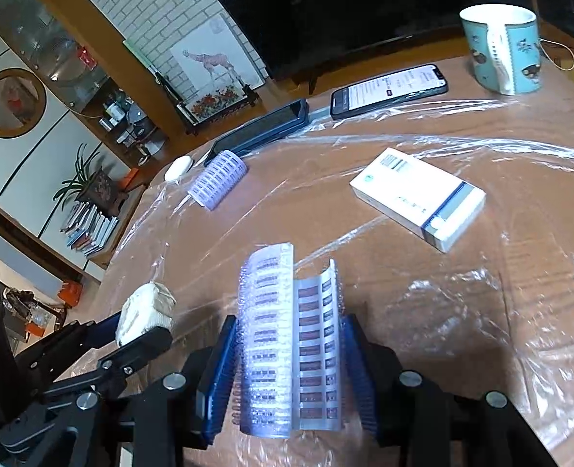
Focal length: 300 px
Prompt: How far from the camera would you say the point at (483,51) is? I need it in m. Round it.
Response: Close to 0.20 m.

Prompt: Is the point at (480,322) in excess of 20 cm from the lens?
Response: no

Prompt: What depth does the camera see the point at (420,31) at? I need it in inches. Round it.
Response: Roughly 36 in.

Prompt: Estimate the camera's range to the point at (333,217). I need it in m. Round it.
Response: I'd say 0.25 m.

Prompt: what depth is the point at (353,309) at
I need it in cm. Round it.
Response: I'd estimate 19 cm.

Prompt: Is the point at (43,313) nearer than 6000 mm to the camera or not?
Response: yes

